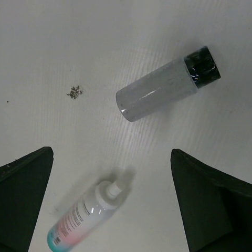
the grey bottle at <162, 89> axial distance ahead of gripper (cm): 5.8
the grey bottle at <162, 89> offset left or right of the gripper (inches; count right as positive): 1.7
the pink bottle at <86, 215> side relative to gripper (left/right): left
